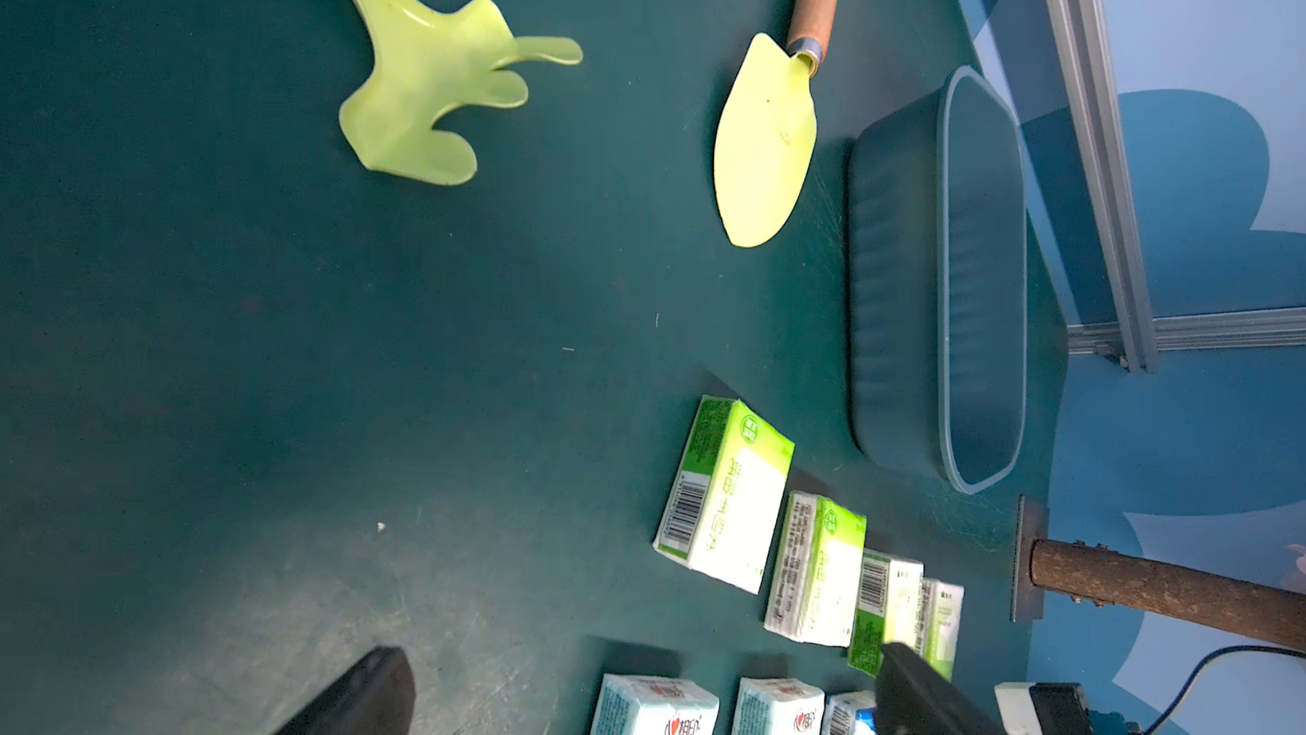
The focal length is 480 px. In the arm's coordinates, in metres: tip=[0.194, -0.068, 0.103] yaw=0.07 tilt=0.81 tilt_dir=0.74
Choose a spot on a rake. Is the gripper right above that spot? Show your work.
Rake: at (419, 82)
Going straight down, the gripper lands at: (472, 527)
Error right in the image ≈ -0.019 m
Error up in the image ≈ 0.134 m
Image right, in the arm's axes = (cos(yaw), sin(yaw)) = (cos(0.07), sin(0.07)) = (0.998, 0.070)
Image up, in the arm's axes = (-sin(yaw), cos(yaw)) = (-0.070, 0.998)
Move = error right · image right + error up · image up = -0.019 · (0.998, 0.070) + 0.134 · (-0.070, 0.998) = (-0.028, 0.132) m
Target = tip + move = (0.194, -0.068) + (-0.028, 0.132) = (0.166, 0.064) m
Distance to move = √((-0.028)² + 0.132²) = 0.135 m
Lined up (within 0.02 m)? 0.135 ≥ 0.02, so no
